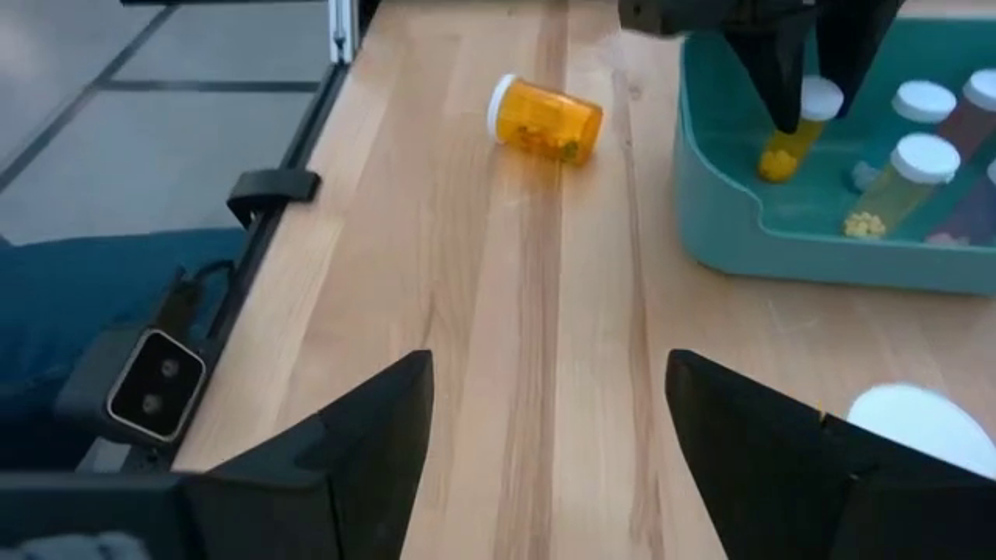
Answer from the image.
Prompt: Would a rightward swipe starting at the bottle at (545, 122), as seen by the camera, head toward the white cap at (925, 161)?
Response: yes

Prompt: Which direction, right or left, would the white cap at (925, 161) travel in this view if relocated to the gripper's other side?
Response: left

Prompt: If this photo were printed as a transparency, would the blue bin at (758, 227) appear on the right or left when viewed face-up?
Response: right

Prompt: Which half of a non-mirrored copy of this photo contains the part of the blue bin at (758, 227), right or left?
Response: right

